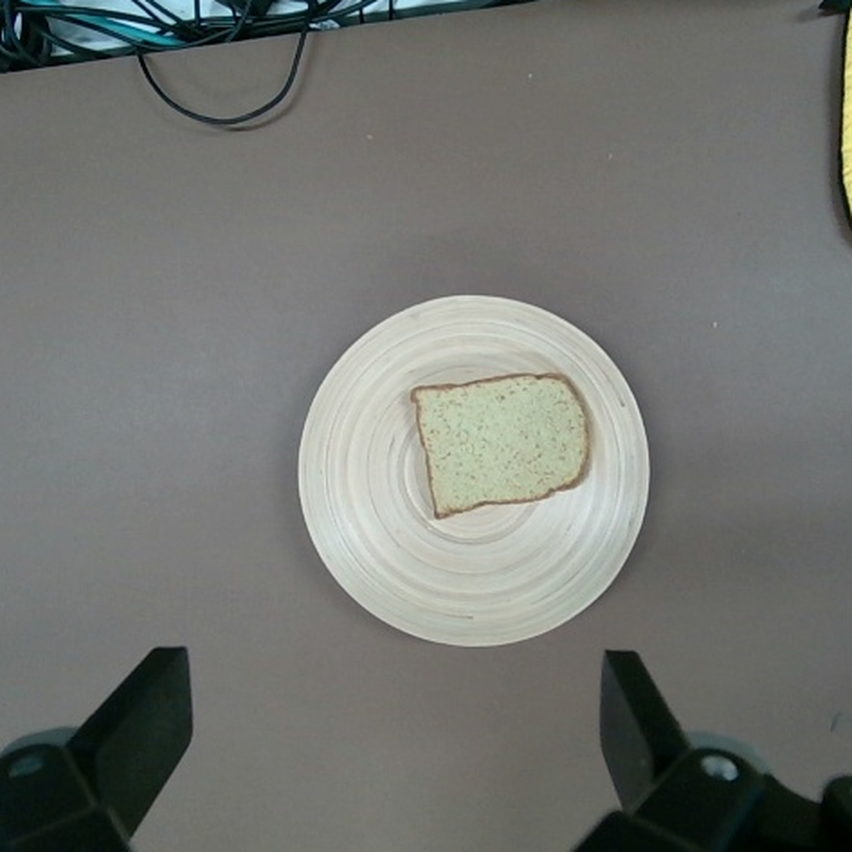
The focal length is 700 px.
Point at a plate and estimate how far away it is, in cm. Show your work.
Location: (499, 573)
Edges: (473, 296), (473, 645)
Span in pixels = 645 − 296 = 349 px
Actual span ≈ 30.6 cm
Depth = focal length × actual span / span in pixels = 700 × 30.6 / 349 = 61.4 cm
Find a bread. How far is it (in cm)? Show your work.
Location: (503, 438)
Edges: (425, 453), (588, 423)
Span in pixels = √((588 − 425)² + (453 − 423)²) = 166 px
Actual span ≈ 14.3 cm
Depth = focal length × actual span / span in pixels = 700 × 14.3 / 166 = 60.3 cm
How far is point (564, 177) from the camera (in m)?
0.632
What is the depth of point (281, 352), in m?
0.645
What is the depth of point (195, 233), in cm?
64.2
